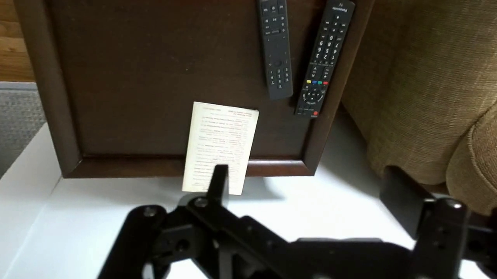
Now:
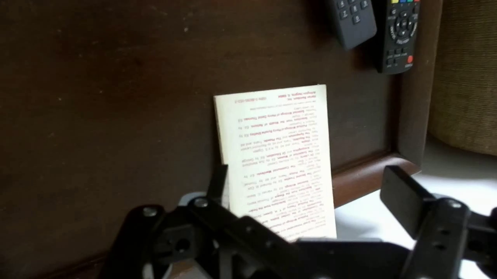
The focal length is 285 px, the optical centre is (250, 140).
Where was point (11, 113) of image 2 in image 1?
[102, 87]
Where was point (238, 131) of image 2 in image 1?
[201, 122]
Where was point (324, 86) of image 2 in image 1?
[257, 112]
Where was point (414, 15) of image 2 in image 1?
[322, 91]
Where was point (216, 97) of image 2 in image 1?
[194, 102]
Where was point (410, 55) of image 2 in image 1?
[315, 111]
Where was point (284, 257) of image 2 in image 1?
on the gripper
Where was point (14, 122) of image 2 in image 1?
[102, 91]
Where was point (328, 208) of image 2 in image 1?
[241, 175]
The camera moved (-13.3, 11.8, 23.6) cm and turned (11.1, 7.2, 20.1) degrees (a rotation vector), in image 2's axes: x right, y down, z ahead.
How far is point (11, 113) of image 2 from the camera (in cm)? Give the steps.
Same point in image 1: (102, 87)
Lens distortion: small
With the camera's turn undone = (102, 87) rotated by (-11.1, -7.2, -20.1) degrees = (53, 205)
Shift in y = 205 - 113 = 92 px
Pixels from centre = 205 - 140 = 65 px
Depth = (focal length · move down - pixels from centre · move ahead) / shift = (285 · 11.8 - 65 · 23.6) / 92 = (3363 - 1534) / 92 = 1829 / 92 = 19.9 cm
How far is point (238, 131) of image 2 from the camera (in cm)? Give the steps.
Same point in image 1: (201, 122)
Lens distortion: small
With the camera's turn undone = (201, 122) rotated by (-11.1, -7.2, -20.1) degrees = (169, 202)
Shift in y = 202 - 131 = 71 px
Pixels from centre = 202 - 140 = 62 px
Depth = (focal length · move down - pixels from centre · move ahead) / shift = (285 · 11.8 - 62 · 23.6) / 71 = (3363 - 1463.2) / 71 = 1899.8 / 71 = 26.8 cm
